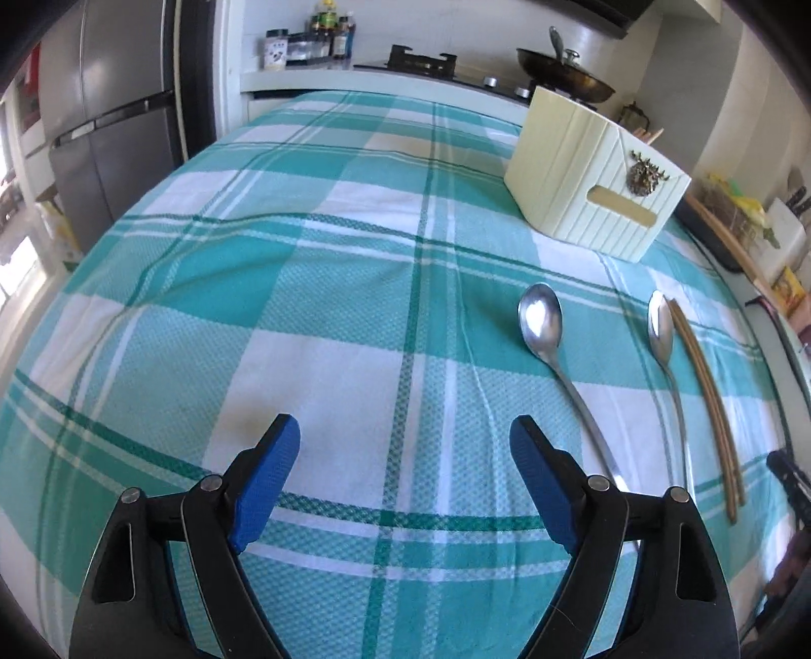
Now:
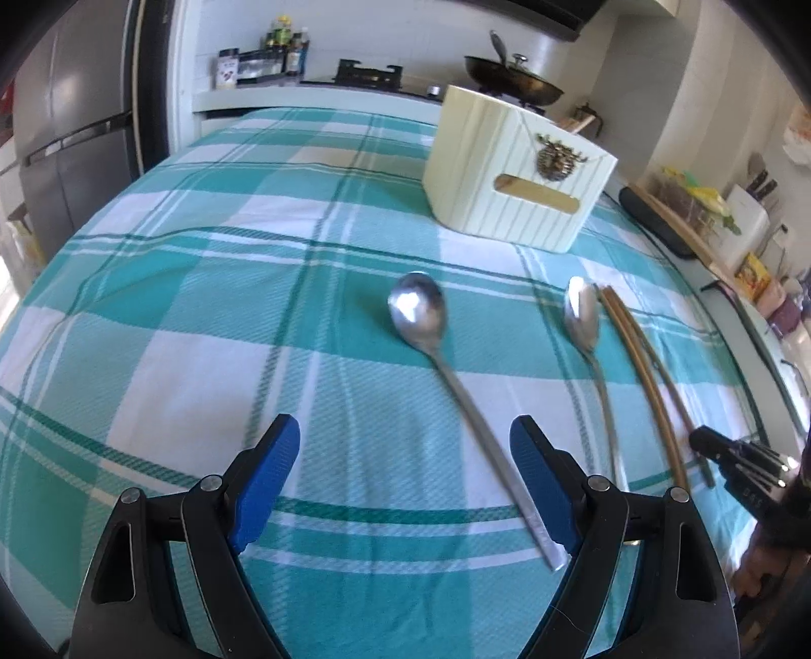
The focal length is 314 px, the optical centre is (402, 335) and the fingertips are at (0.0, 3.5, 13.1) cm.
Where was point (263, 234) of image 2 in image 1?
[365, 225]
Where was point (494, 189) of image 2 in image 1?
[587, 199]
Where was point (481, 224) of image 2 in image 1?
[570, 231]
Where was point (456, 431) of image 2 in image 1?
[578, 439]
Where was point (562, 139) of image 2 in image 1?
[650, 157]
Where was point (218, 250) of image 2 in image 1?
[314, 240]
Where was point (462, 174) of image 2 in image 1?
[559, 182]
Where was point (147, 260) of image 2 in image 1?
[227, 246]
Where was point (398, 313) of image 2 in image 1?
[525, 323]
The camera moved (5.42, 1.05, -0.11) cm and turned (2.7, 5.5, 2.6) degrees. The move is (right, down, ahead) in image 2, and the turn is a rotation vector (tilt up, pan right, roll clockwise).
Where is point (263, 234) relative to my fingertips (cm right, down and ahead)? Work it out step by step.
Same point in image 1: (365, 225)
Lens distortion: too large to triangulate
Depth ≈ 21.1 cm
Right of the camera ≈ -10.4 cm
Down from the camera ≈ -7.6 cm
Offset = (right, down, depth) − fingertips = (-10.4, -7.6, 21.1) − (0.0, 3.5, 13.1) = (-10.4, -11.1, 8.0) cm
Between the fingers? no
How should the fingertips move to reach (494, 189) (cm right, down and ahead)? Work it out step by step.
Same point in image 1: (587, 199)
Lens distortion: too large to triangulate
Depth ≈ 23.7 cm
Right of the camera ≈ 7.8 cm
Down from the camera ≈ -12.3 cm
Offset = (right, down, depth) − fingertips = (7.8, -12.3, 23.7) − (0.0, 3.5, 13.1) = (7.8, -15.8, 10.6) cm
Between the fingers? no
